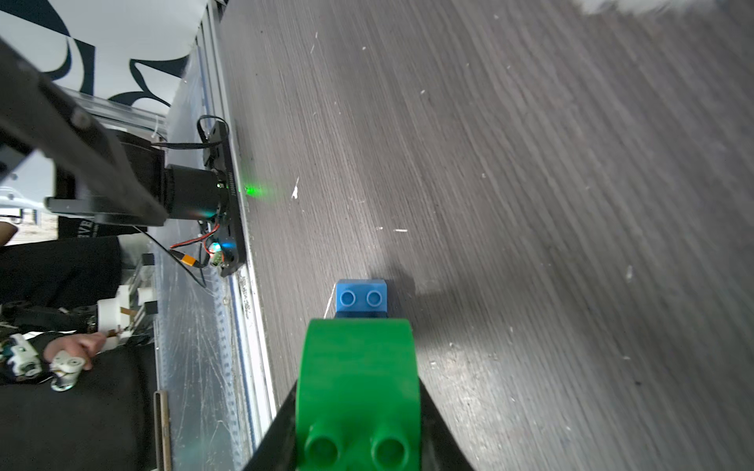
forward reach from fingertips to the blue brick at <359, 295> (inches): 2.6
